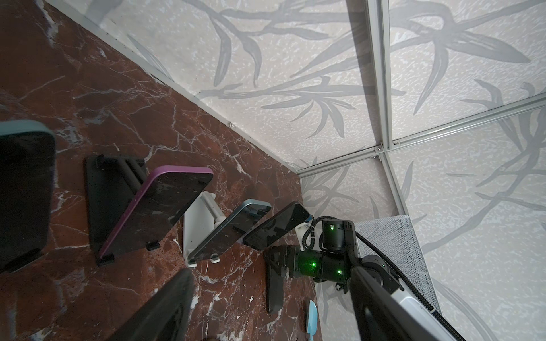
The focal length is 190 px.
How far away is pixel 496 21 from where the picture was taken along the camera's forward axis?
0.381 m

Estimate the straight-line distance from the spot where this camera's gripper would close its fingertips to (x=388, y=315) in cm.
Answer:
5.0

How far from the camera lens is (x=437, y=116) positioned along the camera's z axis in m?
0.648

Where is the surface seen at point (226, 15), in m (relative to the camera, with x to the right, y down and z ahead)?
(-0.078, -0.247, 0.327)

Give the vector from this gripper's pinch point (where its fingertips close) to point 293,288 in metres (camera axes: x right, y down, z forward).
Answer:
(0.068, 0.299, 0.511)

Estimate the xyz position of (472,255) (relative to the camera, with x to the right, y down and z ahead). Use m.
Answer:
(0.620, 0.247, 0.593)

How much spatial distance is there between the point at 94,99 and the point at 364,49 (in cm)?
49.4

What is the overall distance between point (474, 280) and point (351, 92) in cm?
64.6

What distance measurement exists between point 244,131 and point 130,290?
46.4 centimetres

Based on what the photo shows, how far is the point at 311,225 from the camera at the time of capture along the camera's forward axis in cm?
50.3

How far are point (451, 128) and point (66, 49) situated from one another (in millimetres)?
1008

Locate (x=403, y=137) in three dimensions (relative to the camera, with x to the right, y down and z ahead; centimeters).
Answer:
(51.4, -11.9, 75.0)

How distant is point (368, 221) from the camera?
65.4cm

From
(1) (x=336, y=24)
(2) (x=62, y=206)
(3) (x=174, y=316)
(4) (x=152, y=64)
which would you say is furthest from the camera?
(4) (x=152, y=64)

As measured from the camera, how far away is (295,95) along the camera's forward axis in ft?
1.671

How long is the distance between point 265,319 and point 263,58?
555 mm

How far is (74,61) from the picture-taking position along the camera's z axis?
26.1 centimetres

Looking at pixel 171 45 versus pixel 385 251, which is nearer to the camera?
pixel 171 45

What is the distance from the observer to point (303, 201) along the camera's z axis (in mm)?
926

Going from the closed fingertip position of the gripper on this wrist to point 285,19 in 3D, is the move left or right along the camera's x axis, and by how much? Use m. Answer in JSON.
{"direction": "right", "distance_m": 0.025}

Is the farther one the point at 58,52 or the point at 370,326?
the point at 58,52

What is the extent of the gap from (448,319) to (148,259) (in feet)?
2.750

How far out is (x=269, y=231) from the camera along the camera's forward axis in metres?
0.418

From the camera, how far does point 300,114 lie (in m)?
0.581

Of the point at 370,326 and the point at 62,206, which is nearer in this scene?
the point at 370,326

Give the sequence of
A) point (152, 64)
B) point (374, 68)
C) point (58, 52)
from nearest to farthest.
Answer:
point (58, 52) < point (152, 64) < point (374, 68)

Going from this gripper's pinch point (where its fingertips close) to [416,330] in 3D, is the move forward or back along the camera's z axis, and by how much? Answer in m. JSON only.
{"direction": "back", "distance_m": 0.035}
